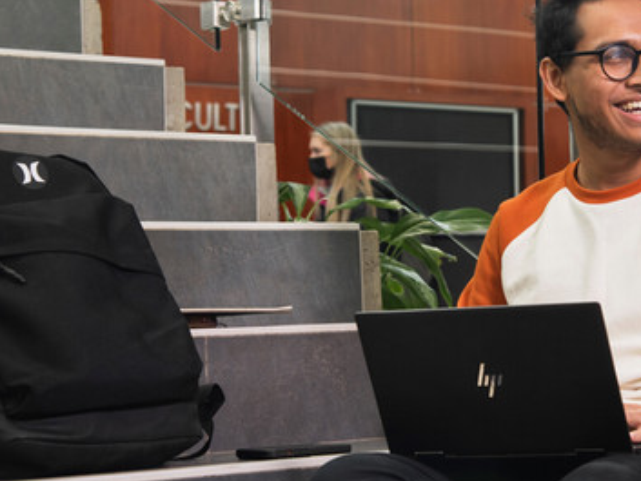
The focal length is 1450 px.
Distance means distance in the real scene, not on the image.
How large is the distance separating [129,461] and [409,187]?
3.01 feet

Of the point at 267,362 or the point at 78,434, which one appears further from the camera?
the point at 267,362

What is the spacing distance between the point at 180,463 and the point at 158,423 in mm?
104

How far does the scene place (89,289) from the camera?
1929mm

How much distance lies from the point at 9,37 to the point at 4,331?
163 centimetres

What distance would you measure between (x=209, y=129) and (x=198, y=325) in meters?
4.70

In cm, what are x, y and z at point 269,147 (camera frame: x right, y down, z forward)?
(-10, -19, 292)

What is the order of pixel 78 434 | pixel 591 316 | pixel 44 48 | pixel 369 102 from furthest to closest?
pixel 44 48 → pixel 369 102 → pixel 78 434 → pixel 591 316

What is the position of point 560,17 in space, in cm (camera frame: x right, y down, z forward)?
(32, -30, 192)

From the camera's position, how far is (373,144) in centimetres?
262

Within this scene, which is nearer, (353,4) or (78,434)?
(78,434)

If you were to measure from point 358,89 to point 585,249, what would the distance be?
2.97 ft

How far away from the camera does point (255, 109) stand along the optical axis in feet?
9.82

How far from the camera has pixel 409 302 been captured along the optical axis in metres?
3.00

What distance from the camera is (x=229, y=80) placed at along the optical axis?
3.10m

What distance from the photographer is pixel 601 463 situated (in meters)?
1.55

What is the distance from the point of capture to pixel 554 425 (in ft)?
5.34

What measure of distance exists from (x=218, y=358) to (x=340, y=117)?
70 cm

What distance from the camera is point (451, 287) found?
10.5ft

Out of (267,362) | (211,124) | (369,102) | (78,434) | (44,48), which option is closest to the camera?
(78,434)

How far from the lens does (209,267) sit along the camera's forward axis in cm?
248

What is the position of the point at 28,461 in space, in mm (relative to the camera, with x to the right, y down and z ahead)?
(-353, 268, 1797)

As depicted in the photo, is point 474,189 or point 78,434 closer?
point 78,434
